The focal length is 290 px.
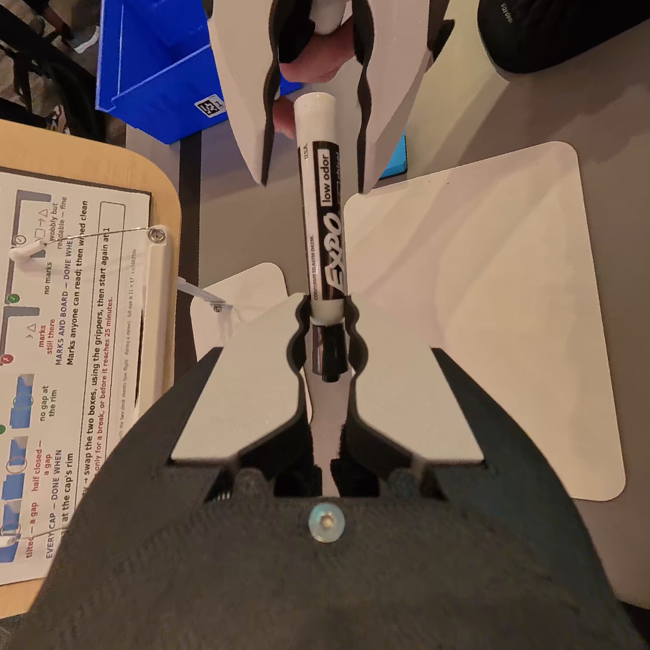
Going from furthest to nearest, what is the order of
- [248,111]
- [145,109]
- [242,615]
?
1. [145,109]
2. [248,111]
3. [242,615]

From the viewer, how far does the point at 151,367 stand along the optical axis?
0.219 metres

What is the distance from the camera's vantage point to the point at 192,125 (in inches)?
17.98

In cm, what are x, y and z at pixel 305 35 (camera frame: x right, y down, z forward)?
(-1.0, -14.5, 14.5)

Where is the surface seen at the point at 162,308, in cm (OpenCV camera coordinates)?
(-12.9, -1.3, 23.4)

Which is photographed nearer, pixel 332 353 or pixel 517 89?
pixel 332 353

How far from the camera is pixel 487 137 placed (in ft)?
0.972

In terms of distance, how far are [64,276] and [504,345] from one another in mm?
373

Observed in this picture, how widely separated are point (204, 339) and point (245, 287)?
3.98 inches

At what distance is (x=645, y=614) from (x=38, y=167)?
568 mm

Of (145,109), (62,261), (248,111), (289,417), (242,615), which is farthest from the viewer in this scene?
(145,109)

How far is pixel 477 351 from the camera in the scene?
286 mm

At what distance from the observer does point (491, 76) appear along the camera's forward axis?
0.981 feet

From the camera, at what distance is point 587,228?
25.8 centimetres

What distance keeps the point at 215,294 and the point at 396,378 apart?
39.5 cm

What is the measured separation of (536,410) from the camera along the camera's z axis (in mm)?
264

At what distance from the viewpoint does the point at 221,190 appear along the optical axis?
1.456 ft

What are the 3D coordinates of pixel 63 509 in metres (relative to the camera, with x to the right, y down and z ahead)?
(-0.185, 0.131, 0.210)

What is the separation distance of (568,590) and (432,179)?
345 millimetres

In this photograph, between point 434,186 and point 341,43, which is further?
point 434,186

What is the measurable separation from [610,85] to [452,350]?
0.275 meters

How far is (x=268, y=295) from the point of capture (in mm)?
392

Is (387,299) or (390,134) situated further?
(387,299)
